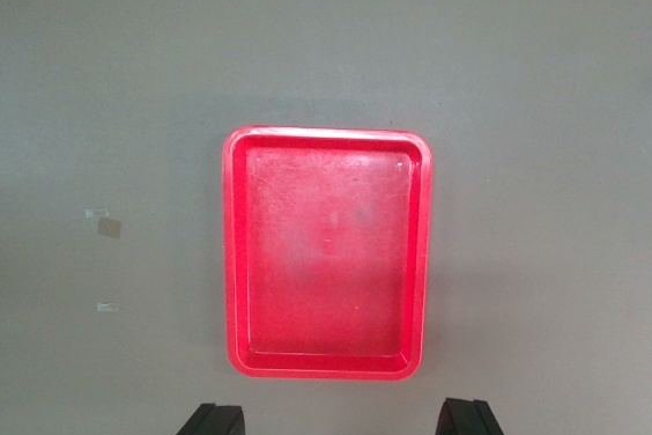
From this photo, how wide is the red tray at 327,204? I'd put it at 26.1 cm.
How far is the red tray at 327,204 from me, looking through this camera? 60.0 cm from the camera.
